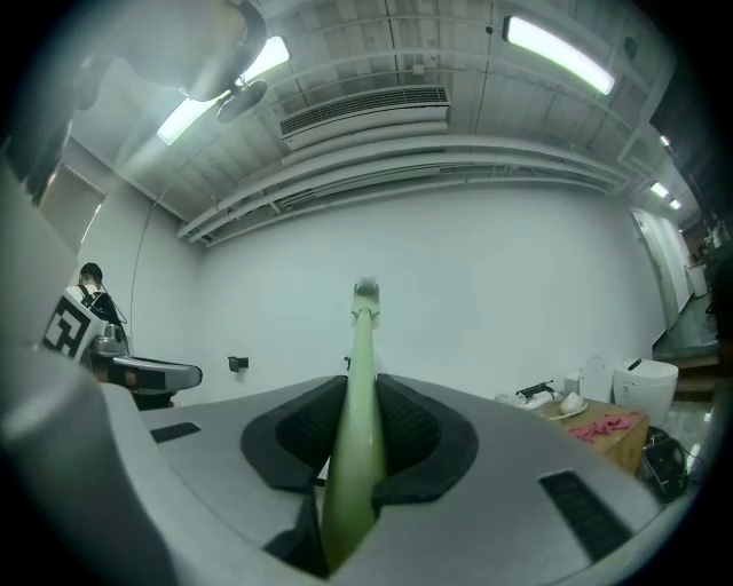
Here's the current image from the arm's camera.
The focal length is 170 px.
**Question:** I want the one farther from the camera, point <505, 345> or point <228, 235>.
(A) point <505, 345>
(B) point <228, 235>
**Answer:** B

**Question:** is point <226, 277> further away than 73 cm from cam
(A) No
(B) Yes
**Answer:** B

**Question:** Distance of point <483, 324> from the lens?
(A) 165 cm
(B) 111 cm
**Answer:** B

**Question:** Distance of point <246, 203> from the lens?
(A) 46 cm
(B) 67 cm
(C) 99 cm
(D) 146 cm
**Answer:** D

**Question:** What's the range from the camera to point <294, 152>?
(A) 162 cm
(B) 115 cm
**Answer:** B

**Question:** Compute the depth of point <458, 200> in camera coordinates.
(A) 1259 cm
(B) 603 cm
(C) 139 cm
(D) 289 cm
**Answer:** C

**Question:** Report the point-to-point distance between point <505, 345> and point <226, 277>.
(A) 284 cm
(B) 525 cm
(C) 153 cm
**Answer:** A

